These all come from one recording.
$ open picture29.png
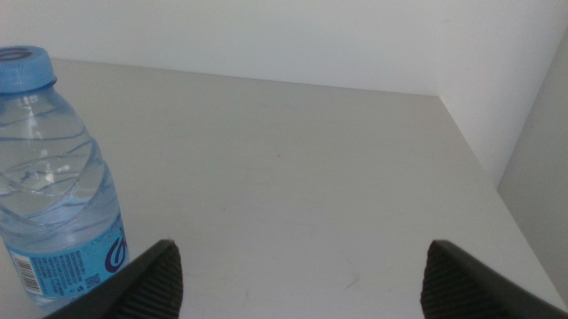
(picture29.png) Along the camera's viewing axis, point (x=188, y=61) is 24 inches out.
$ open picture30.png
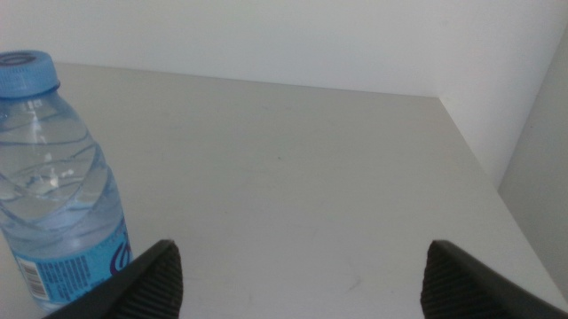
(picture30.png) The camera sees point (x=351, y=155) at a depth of 18 inches.
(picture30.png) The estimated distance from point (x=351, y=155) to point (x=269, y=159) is 4 inches.
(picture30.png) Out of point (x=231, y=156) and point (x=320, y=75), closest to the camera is point (x=231, y=156).
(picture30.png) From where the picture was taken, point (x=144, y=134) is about 18 inches away.
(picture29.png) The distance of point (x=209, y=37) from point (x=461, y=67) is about 15 inches.
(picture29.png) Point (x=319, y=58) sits 24 inches from the camera.
